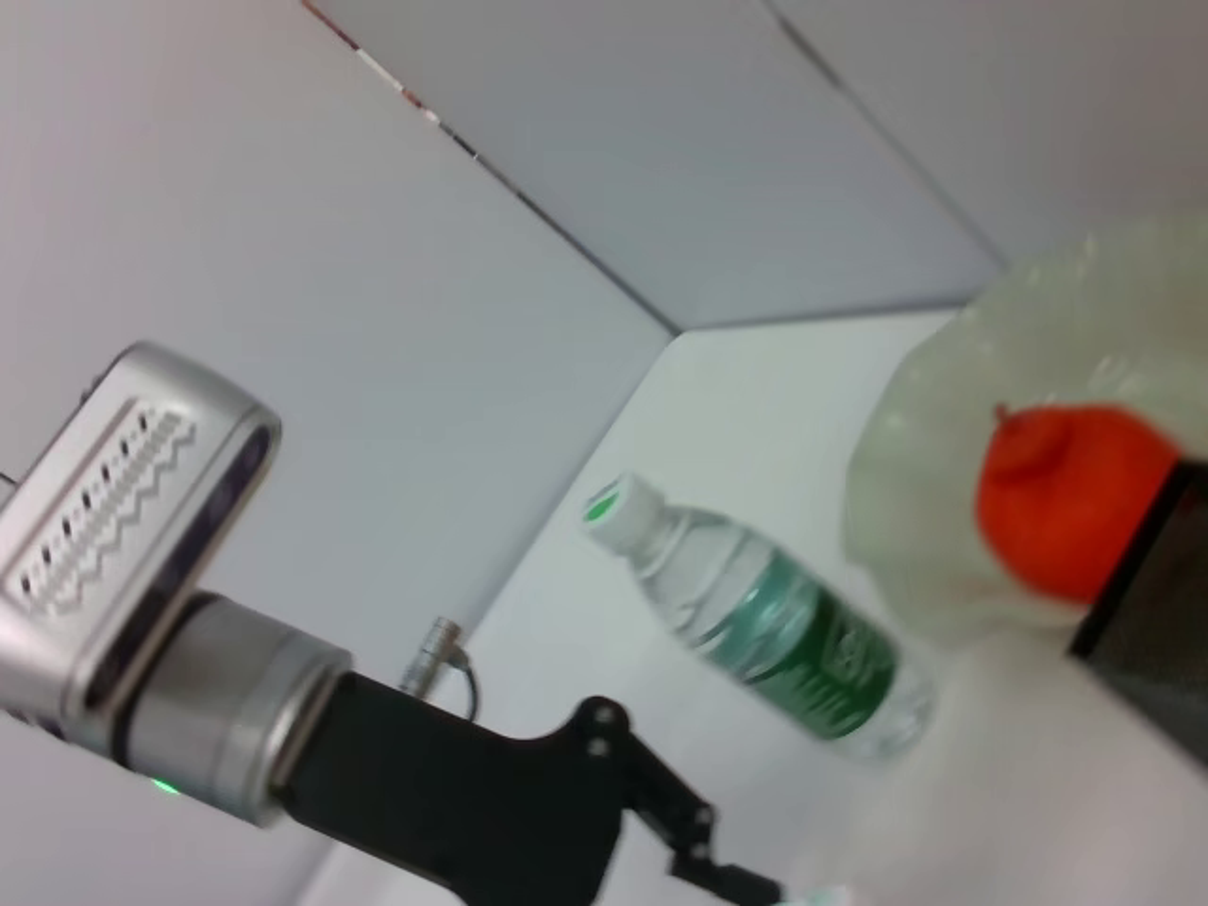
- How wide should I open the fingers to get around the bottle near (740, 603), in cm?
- Around 5.4 centimetres.
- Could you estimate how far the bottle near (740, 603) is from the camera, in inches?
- Around 18.3 inches.
